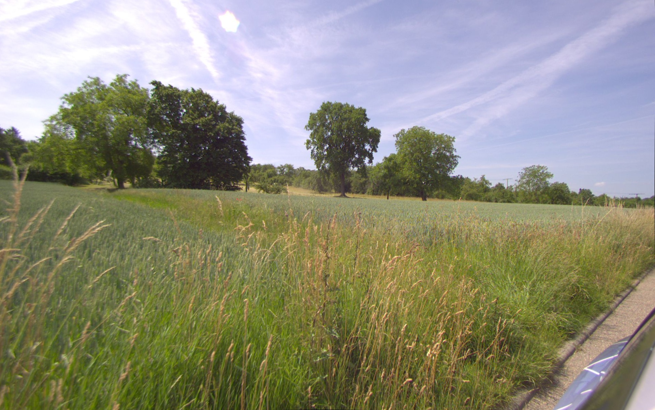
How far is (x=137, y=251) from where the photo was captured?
3.45 meters

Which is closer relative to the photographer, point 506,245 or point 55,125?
point 506,245

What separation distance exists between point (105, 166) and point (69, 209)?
38903 millimetres

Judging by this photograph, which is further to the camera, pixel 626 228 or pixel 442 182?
pixel 442 182

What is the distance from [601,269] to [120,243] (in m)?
7.44

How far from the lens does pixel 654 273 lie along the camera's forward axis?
7.47m

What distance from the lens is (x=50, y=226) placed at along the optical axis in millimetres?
4248

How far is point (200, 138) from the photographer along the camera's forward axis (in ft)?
135

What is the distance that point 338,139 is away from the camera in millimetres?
68952

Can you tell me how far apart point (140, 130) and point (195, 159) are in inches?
250

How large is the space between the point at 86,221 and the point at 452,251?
6103mm

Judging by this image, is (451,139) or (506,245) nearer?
(506,245)

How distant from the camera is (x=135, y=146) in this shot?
45.9 m

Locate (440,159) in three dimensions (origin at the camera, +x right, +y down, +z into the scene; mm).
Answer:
(22668, -7664, 65478)

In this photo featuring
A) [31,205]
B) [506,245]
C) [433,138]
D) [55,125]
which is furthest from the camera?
[433,138]

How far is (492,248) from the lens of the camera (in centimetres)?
506

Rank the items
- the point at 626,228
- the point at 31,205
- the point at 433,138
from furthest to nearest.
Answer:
the point at 433,138 → the point at 626,228 → the point at 31,205

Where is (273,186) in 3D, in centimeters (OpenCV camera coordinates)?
(-732, -209, 5022)

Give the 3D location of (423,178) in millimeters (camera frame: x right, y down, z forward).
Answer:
(20095, -4317, 67802)

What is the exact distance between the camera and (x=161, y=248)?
348 centimetres

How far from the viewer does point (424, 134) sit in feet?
213

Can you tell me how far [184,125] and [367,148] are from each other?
47.1 metres

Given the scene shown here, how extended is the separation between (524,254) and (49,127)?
147 ft
